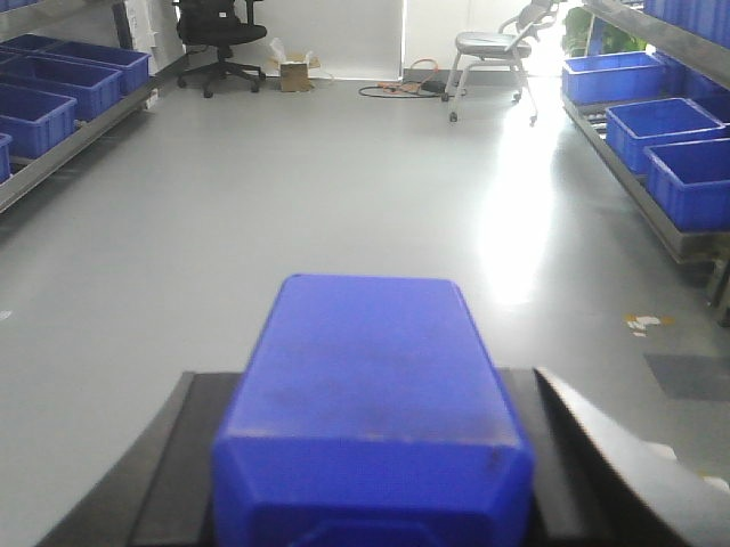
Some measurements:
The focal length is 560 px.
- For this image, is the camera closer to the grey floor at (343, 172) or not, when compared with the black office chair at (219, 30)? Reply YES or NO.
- YES
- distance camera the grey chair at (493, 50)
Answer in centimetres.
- 325.0 cm
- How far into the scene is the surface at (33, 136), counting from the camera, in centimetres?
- 221.5 cm
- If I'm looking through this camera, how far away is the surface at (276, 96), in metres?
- 3.839 m
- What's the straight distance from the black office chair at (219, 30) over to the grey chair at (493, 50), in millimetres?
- 1771 mm
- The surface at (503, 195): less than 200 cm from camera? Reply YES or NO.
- NO
